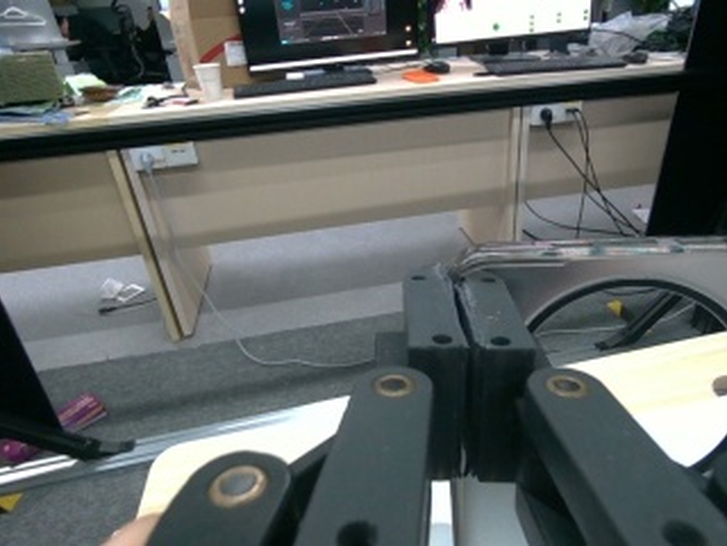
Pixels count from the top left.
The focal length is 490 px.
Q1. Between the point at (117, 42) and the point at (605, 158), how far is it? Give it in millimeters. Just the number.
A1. 4416

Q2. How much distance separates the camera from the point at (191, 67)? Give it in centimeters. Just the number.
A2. 161.8

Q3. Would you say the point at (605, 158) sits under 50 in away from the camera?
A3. no

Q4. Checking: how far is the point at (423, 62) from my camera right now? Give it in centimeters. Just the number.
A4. 175.9

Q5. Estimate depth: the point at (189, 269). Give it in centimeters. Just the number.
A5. 188.2

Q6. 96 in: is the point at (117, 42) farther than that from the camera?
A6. yes

